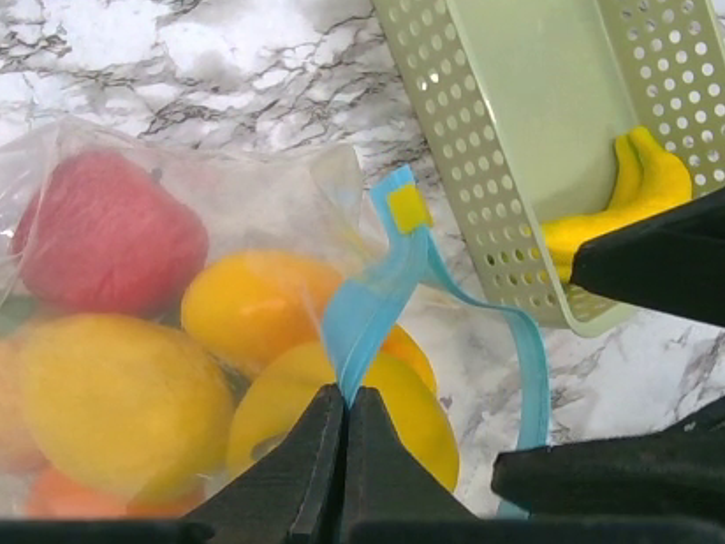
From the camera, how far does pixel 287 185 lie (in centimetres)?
41.4

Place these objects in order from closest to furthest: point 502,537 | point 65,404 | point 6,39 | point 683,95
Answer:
point 502,537, point 65,404, point 6,39, point 683,95

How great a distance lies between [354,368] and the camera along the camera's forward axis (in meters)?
0.135

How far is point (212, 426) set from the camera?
9.87 inches

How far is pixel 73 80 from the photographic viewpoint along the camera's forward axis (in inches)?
14.63

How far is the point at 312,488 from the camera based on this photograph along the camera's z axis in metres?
0.087

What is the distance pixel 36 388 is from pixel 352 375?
0.169 m

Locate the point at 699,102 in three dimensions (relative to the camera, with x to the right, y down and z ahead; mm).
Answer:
(242, -121, 494)

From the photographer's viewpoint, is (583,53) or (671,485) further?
(583,53)

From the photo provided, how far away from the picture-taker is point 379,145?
1.462 ft

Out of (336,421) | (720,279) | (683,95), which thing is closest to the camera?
(336,421)

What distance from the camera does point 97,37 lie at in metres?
0.379

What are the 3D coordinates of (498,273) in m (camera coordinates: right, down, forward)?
(0.088, 0.001, 0.441)

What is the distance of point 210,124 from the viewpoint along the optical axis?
0.401 metres

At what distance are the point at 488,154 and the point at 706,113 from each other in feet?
0.676

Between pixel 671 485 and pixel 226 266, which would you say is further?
pixel 226 266

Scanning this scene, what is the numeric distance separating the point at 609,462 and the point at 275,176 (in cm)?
30.9

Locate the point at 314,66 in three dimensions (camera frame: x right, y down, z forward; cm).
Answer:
(-2.9, -12.6, 43.1)

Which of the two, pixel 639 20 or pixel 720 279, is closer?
pixel 720 279

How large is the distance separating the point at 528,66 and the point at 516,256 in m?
0.163

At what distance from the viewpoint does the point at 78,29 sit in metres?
0.375

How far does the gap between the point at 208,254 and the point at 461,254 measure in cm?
20.4

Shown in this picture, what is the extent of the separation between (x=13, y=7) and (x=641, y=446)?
36.9 cm
